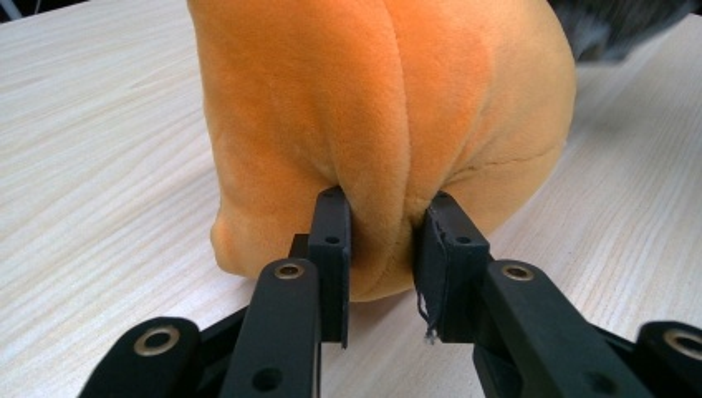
Guess how far the rounded orange plush at (389, 116) is from the lens. Use mm. Answer in JSON. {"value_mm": 77}
the camera and point (538, 239) more than 250 mm apart? Answer in JSON. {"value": false}
Find the depth of point (113, 42). Use mm. Answer in JSON. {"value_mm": 285}
Which is at less depth: point (376, 262) or point (499, 342)? Answer in JSON. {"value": "point (499, 342)"}
